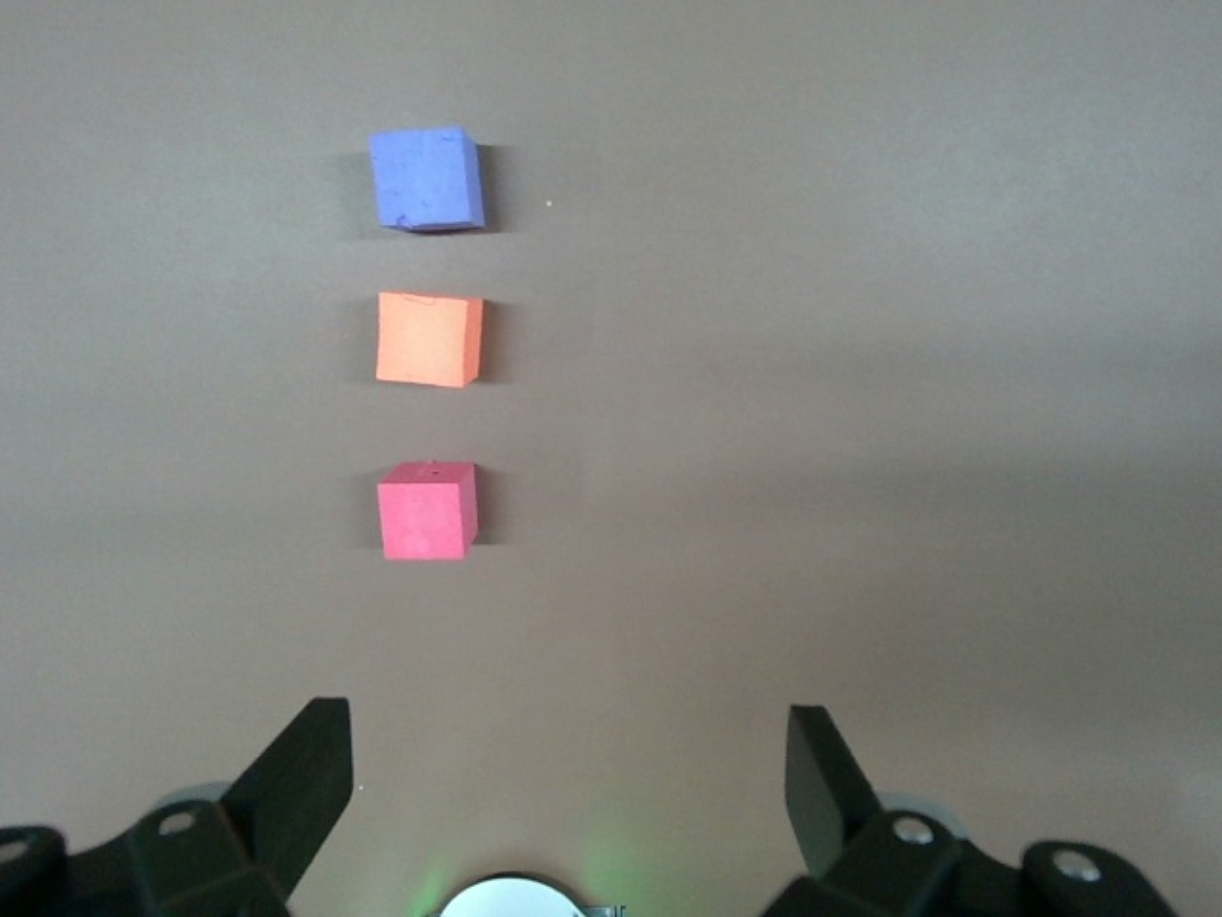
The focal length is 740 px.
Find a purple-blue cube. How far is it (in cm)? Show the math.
Pixel: (426, 170)
Edge pixels: (421, 130), (432, 230)
Span in pixels = sqrt((432 - 421)**2 + (230 - 130)**2) = 101 px
Physical span ~ 6.3 cm
Depth = focal length * physical span / span in pixels = 740 * 6.3 / 101 = 46.2 cm
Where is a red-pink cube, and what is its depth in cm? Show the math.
Pixel: (426, 497)
Edge pixels: (427, 463), (427, 558)
Span in pixels = 558 - 463 = 95 px
Physical span ~ 7.5 cm
Depth = focal length * physical span / span in pixels = 740 * 7.5 / 95 = 58.4 cm
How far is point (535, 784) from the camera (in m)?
0.668
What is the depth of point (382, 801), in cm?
67.2
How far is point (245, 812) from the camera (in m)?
0.114
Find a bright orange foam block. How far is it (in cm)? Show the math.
Pixel: (426, 333)
Edge pixels: (424, 383), (431, 297)
Span in pixels = sqrt((431 - 424)**2 + (383 - 297)**2) = 86 px
Physical span ~ 5.9 cm
Depth = focal length * physical span / span in pixels = 740 * 5.9 / 86 = 50.8 cm
